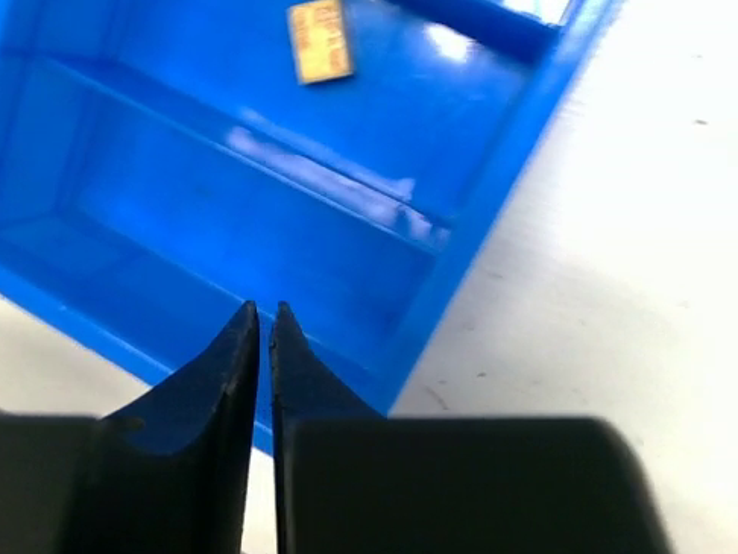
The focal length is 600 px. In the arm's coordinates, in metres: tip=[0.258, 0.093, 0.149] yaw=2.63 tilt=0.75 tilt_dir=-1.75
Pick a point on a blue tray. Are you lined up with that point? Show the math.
Blue tray: at (149, 178)
Going straight down, the gripper lands at: (364, 232)
Error right in the image ≈ -0.110 m
Error up in the image ≈ 0.023 m
Image right, in the arm's axes = (cos(yaw), sin(yaw)) = (cos(2.63), sin(2.63)) = (-0.872, 0.490)
Image up, in the arm's axes = (-sin(yaw), cos(yaw)) = (-0.490, -0.872)
Move = error right × image right + error up × image up = -0.110 × (-0.872, 0.490) + 0.023 × (-0.490, -0.872) = (0.085, -0.074) m
Goal = tip + move = (0.258, 0.093) + (0.085, -0.074) = (0.343, 0.019) m
Length of the move = √(0.085² + (-0.074)²) = 0.113 m
Lined up (within 0.02 m)? 0.113 ≥ 0.02, so no
